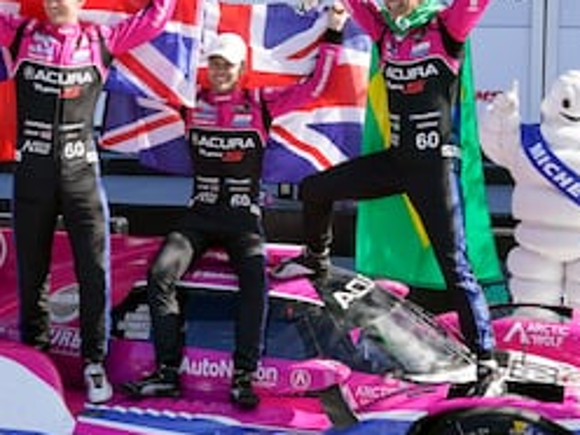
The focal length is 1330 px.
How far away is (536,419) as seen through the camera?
393 cm

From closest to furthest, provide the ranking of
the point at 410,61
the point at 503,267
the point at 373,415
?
1. the point at 373,415
2. the point at 410,61
3. the point at 503,267

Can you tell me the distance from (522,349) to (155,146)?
5.32ft

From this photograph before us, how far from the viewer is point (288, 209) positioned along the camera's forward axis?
726 centimetres

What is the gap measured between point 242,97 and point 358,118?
2.74ft

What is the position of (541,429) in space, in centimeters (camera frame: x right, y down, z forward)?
(73, 61, 392)

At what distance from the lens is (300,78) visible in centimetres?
537

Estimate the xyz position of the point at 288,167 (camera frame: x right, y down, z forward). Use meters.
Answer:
(-0.01, -0.21, 5.42)

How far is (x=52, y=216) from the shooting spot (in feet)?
15.5

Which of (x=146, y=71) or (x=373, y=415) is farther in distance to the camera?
(x=146, y=71)

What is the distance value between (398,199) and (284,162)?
1.79 ft

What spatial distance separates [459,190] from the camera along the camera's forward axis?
16.9 ft

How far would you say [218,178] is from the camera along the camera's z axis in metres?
4.75

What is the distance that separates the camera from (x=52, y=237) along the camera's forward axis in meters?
4.73

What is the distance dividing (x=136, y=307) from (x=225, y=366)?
0.41 metres

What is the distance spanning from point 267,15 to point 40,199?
130 cm

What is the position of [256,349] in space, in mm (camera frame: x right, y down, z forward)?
(-111, 429, 4335)

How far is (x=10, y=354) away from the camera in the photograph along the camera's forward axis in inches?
172

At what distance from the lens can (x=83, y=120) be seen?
4.77 metres

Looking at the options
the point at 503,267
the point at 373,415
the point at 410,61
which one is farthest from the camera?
the point at 503,267

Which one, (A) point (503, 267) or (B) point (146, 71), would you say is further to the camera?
(A) point (503, 267)

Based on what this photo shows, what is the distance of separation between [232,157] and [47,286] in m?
0.81
